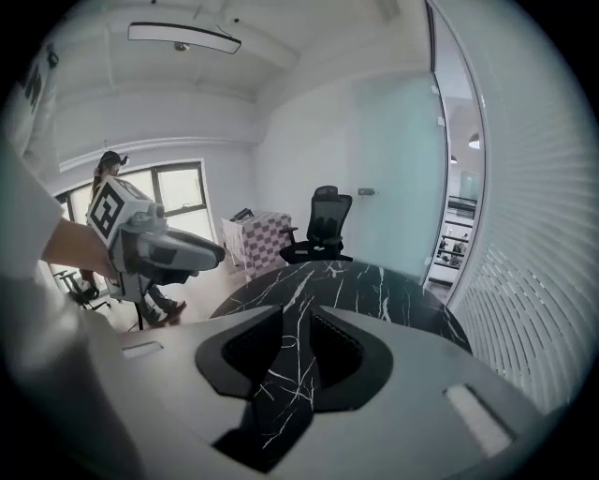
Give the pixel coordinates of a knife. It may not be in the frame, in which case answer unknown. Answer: unknown
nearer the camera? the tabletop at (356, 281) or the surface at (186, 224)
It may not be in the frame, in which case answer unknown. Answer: Between the tabletop at (356, 281) and the surface at (186, 224), the one more in the foreground is the tabletop at (356, 281).
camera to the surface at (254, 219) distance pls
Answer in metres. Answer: The estimated depth of the surface at (254, 219) from the camera is 1.57 m.
